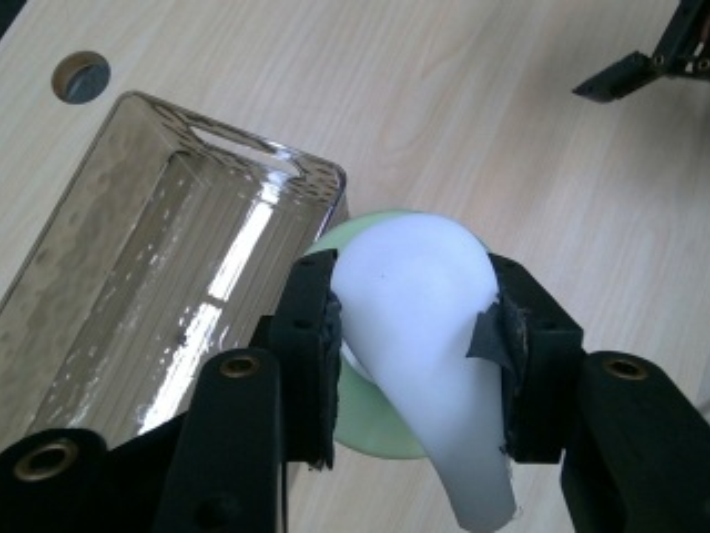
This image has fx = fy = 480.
Q: Depth reading at the point at (458, 263)? Reply in plain English.
A: The point at (458, 263) sits 0.097 meters from the camera.
Q: Depth reading at the point at (34, 105)? Reply in plain English.
A: The point at (34, 105) sits 0.394 meters from the camera.
Q: Depth reading at the point at (389, 114)? Reply in plain English.
A: The point at (389, 114) sits 0.372 meters from the camera.
Q: Depth reading at the point at (65, 294)? Reply in plain English.
A: The point at (65, 294) sits 0.319 meters from the camera.
Q: Depth reading at the point at (249, 101)? Reply in plain English.
A: The point at (249, 101) sits 0.382 meters from the camera.
